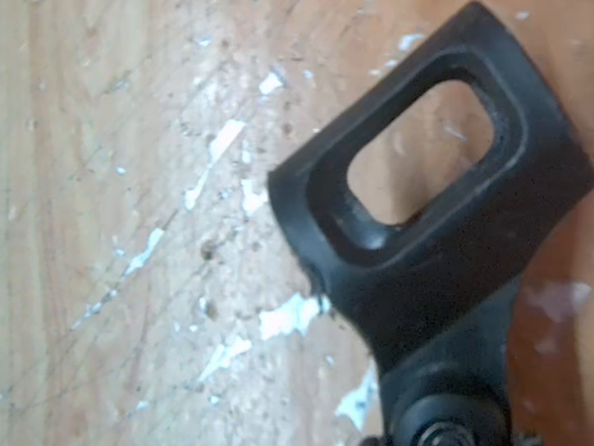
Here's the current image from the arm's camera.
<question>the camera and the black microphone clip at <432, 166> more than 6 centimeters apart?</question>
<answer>Yes</answer>
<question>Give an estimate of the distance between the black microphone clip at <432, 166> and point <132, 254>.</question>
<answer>7.5 centimeters</answer>
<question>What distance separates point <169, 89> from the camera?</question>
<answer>14.8 centimeters</answer>
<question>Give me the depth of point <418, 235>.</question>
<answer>8.7 centimeters</answer>
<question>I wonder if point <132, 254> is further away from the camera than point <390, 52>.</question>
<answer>Yes</answer>
